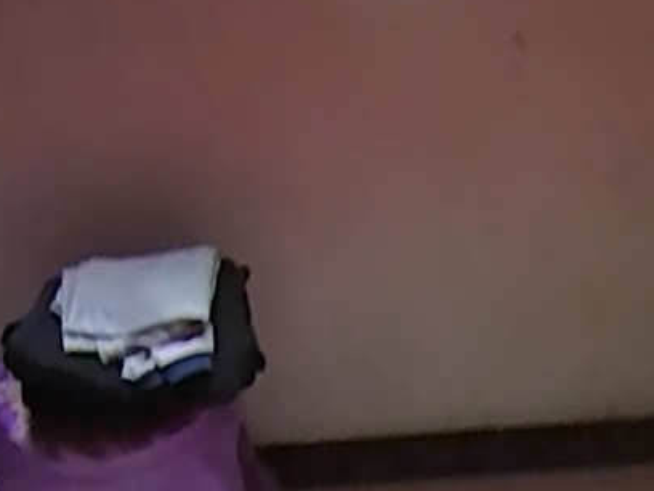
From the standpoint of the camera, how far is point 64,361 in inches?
37.96

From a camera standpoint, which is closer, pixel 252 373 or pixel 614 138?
pixel 252 373

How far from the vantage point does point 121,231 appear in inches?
48.80

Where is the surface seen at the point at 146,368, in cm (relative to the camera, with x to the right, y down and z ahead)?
(-17.7, 12.0, 94.9)

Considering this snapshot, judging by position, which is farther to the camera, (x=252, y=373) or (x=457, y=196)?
(x=457, y=196)

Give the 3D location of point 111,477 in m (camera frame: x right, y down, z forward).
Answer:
(-0.226, 0.243, 1.010)

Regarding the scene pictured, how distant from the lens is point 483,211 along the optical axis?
1.434 m

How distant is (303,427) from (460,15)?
0.737m

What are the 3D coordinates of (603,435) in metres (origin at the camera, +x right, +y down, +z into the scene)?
(0.421, 0.290, 1.517)

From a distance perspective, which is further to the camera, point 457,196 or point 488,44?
point 457,196

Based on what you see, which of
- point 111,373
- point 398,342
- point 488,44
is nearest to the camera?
point 111,373

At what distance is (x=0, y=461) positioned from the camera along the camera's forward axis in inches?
39.25

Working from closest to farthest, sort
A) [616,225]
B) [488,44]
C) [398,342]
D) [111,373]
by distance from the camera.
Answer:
[111,373] → [488,44] → [616,225] → [398,342]

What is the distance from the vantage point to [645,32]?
4.182ft

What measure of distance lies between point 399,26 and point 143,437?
0.614 meters

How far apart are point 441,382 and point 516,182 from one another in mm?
381

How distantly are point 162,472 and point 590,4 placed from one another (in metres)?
0.759

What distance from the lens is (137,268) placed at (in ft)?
3.267

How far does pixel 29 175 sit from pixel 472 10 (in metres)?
0.579

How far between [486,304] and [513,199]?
0.187 m

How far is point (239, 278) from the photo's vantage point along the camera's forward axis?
3.552 feet

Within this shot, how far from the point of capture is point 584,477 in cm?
151.5

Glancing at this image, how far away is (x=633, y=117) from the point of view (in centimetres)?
134.8
